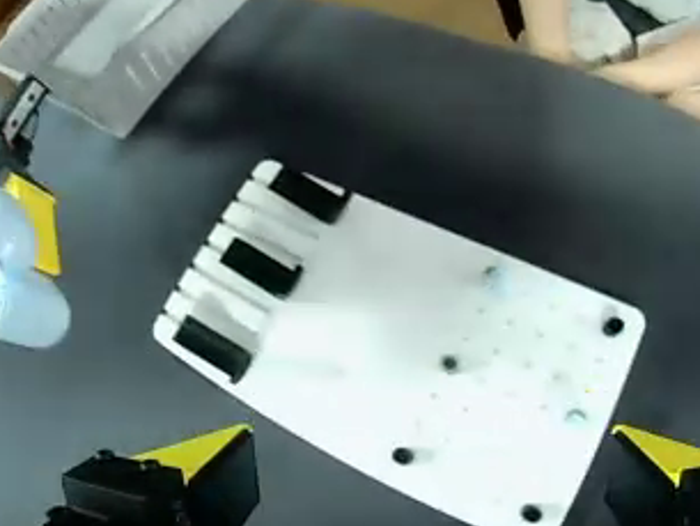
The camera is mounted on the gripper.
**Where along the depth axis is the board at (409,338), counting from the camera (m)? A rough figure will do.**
0.29 metres

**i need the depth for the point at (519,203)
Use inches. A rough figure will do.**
12 inches

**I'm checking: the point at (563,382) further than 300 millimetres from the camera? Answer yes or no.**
no

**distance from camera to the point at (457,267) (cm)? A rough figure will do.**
30 centimetres

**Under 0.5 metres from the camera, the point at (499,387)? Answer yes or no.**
yes

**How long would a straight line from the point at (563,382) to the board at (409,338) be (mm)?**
96 millimetres

